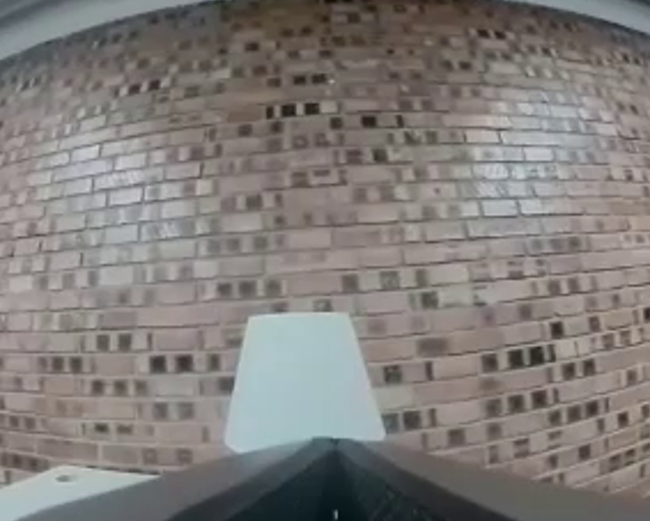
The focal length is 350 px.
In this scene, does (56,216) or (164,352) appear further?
(56,216)

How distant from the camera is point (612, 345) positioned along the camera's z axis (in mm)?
840

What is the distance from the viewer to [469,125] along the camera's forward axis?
101.2 centimetres

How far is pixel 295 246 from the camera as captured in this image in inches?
35.83

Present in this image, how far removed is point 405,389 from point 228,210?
2.189ft

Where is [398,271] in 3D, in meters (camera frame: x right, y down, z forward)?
(0.192, 0.030, 0.893)

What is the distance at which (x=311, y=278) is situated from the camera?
88.9cm

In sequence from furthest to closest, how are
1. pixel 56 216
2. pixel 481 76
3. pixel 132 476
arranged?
pixel 481 76, pixel 56 216, pixel 132 476

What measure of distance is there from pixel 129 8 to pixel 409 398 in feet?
5.880

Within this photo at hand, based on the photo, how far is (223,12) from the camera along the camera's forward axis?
1.146 m

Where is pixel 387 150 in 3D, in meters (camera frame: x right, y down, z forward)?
(0.181, -0.324, 0.984)

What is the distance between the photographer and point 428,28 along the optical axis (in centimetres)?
112.2

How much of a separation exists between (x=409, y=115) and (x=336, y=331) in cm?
83.6

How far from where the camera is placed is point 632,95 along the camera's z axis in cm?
107.9

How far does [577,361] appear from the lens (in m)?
0.830

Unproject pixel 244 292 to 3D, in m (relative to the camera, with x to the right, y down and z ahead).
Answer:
(-0.208, 0.083, 0.881)

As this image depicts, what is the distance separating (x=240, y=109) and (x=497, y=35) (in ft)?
3.313

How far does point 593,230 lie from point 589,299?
22.7 cm

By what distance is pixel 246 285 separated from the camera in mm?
885

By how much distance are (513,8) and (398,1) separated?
1.679 ft

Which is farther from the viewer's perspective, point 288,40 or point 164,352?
point 288,40

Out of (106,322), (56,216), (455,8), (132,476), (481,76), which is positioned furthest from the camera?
(455,8)

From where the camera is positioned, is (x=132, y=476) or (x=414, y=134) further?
(x=414, y=134)
